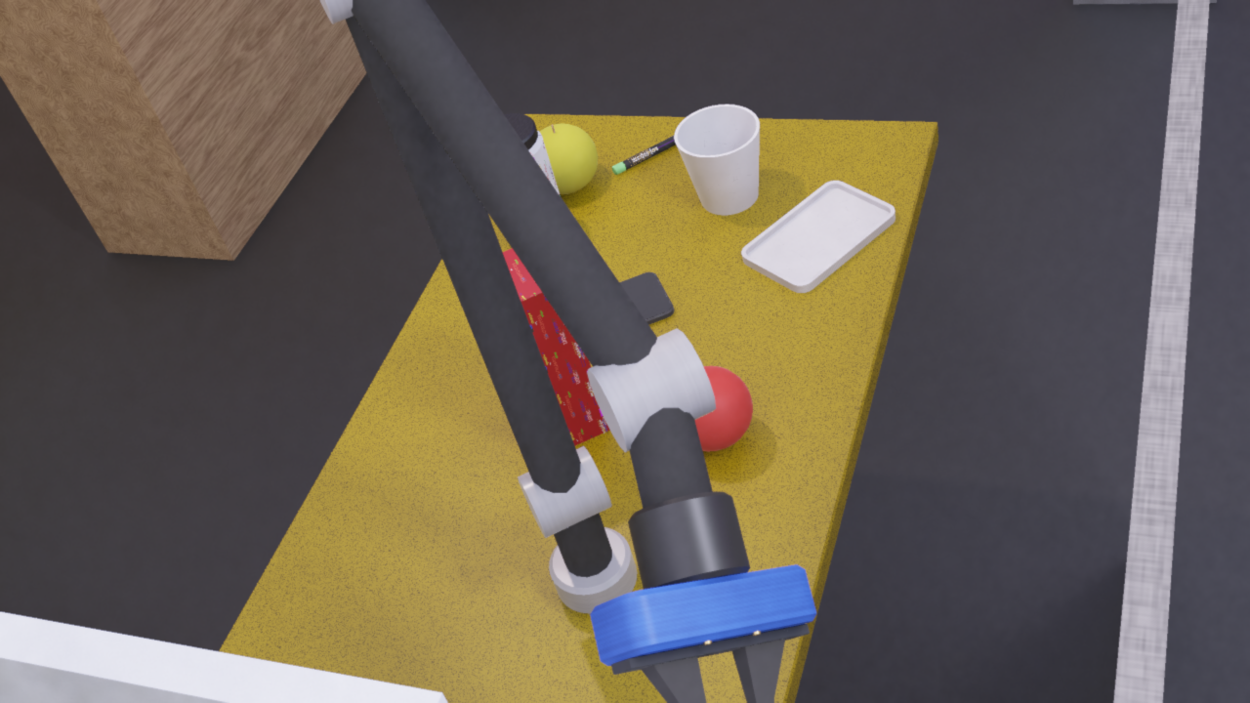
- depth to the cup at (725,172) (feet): 4.8
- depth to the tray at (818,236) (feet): 4.8
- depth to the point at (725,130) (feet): 5.0
